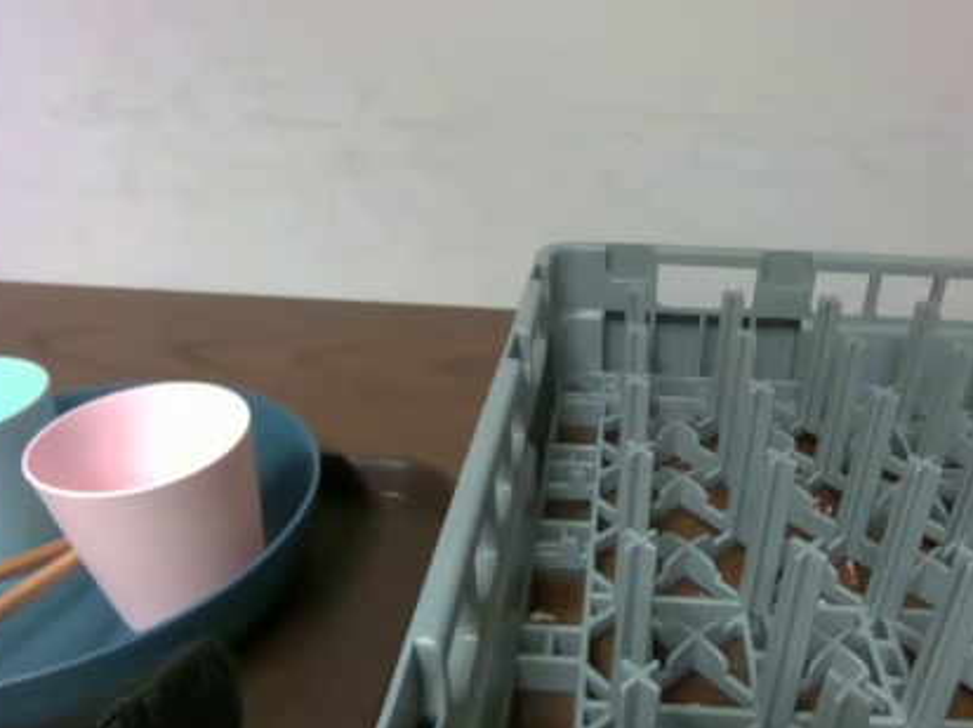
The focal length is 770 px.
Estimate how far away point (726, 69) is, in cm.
51.1
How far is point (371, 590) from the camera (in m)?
0.343
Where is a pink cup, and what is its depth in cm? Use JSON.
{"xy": [151, 505], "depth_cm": 25.8}
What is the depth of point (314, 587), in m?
0.343
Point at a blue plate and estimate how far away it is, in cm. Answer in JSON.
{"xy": [22, 693], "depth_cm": 23.6}
